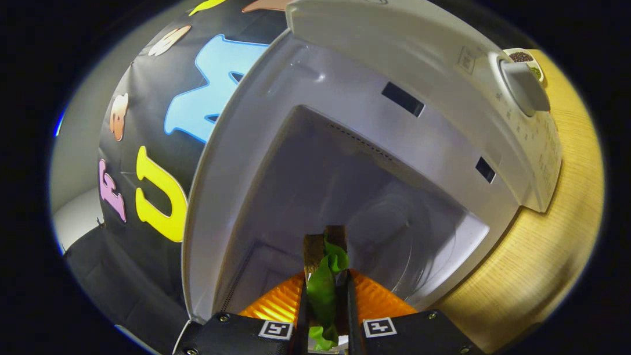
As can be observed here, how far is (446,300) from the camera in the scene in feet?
0.388

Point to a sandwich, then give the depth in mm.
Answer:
(324, 264), 101 mm

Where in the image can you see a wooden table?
(537, 270)

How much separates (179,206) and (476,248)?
0.647 m

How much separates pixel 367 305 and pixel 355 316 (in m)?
0.013

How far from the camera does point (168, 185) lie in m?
0.447

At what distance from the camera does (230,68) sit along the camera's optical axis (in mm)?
358

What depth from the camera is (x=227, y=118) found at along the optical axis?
0.089 m

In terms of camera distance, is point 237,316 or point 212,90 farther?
point 212,90

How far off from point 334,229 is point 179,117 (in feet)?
1.745

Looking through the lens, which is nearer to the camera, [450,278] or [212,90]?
[450,278]

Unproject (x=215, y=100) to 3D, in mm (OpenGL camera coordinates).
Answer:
(-246, 222, -383)

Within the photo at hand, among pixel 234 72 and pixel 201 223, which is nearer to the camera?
pixel 201 223

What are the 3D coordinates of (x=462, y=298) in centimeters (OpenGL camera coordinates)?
(14.1, -12.9, -10.3)

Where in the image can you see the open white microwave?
(357, 154)

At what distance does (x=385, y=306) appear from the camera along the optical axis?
6.9cm

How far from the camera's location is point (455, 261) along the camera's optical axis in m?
0.110

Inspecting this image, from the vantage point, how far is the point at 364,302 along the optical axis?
75 mm

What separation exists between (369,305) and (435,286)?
0.309 ft

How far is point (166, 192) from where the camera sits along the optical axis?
0.452 metres
